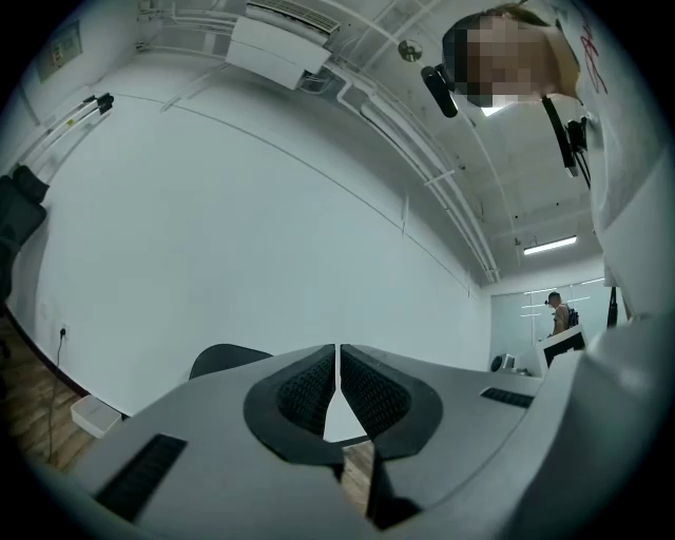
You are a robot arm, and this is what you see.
Q: Is point (352, 231) nearer than 2.1m to the camera or not?
A: Yes.
Q: Is point (394, 281) nearer than 0.7m to the camera or not?
A: No.
Q: Is point (283, 270) nearer than 0.6m to the camera or not?
A: No.
Q: Is point (468, 303) nearer than 1.5m to the camera or not?
A: No.
Q: Is point (447, 249) nearer than 3m to the camera or not?
A: Yes.
Q: Is point (331, 164) nearer than 0.88m to the camera or not?
A: No.
